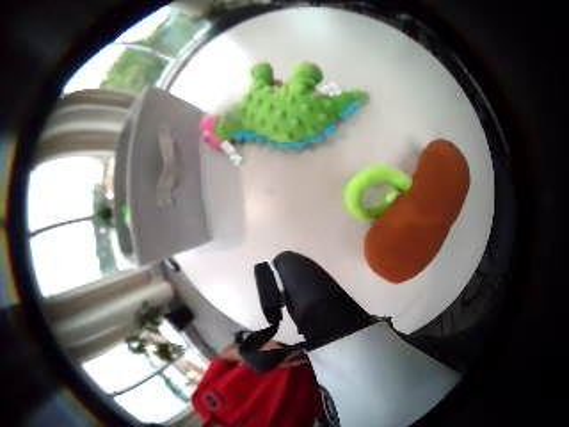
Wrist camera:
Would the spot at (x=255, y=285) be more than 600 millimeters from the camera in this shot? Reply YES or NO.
NO
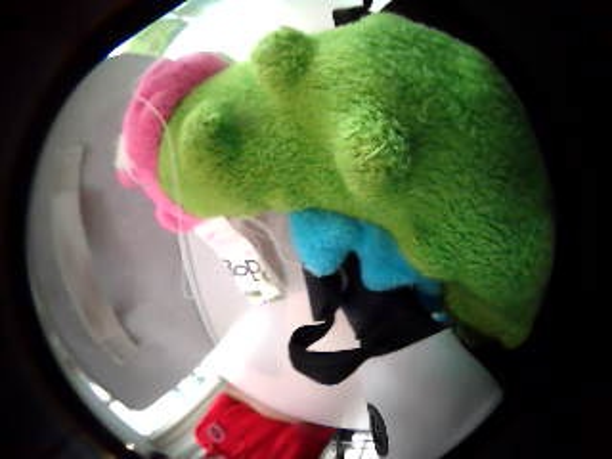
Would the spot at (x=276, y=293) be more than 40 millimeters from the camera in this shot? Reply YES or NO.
YES
